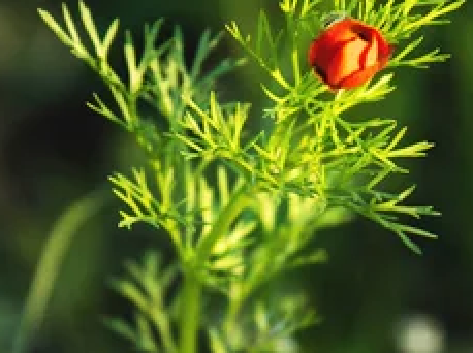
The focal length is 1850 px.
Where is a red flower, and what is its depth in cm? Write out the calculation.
Pixel: (348, 54)
Edge pixels: (308, 62), (389, 44)
Span in the image = sqrt((389 - 308)**2 + (62 - 44)**2) = 83 px
Real span ~ 1.4 cm
Distance from the camera = focal length * real span / span in the image = 1850 * 1.4 / 83 = 31.2 cm
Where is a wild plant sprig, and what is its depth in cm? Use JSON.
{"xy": [250, 215], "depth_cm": 38.0}
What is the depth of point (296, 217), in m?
0.378
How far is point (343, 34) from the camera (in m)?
0.308
